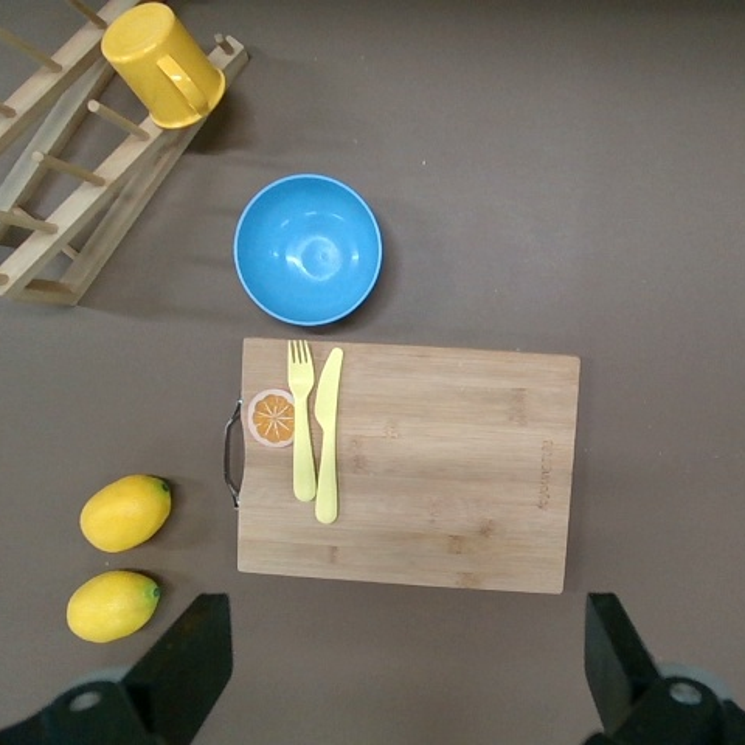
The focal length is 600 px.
(1) Please give the horizontal and the vertical move that line up the jaws with the yellow knife near (326,399). Use m. Tell me briefly.
Solution: Roughly 0.107 metres left and 0.005 metres up.
(2) Report fingertip-to-wooden cutting board near (453,443) range. Use m. Tell me briefly.
Solution: 0.423 metres, roughly.
